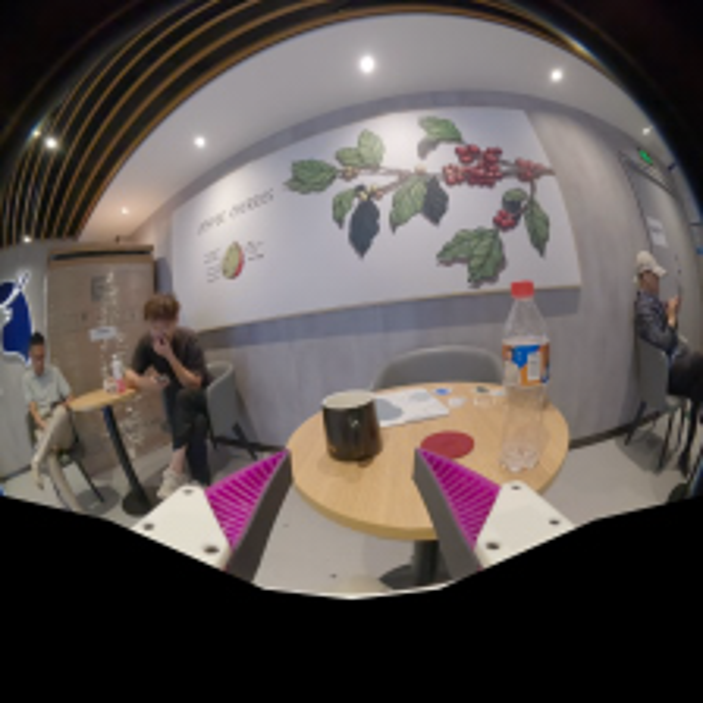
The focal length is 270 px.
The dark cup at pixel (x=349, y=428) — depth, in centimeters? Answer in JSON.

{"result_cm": 41.6}

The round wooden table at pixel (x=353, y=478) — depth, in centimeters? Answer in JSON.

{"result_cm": 38.0}

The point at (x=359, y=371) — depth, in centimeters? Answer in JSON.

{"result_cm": 169.8}

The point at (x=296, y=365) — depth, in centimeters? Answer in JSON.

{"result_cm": 183.4}

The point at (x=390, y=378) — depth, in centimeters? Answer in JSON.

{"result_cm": 129.6}

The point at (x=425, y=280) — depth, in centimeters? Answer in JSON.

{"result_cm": 140.4}

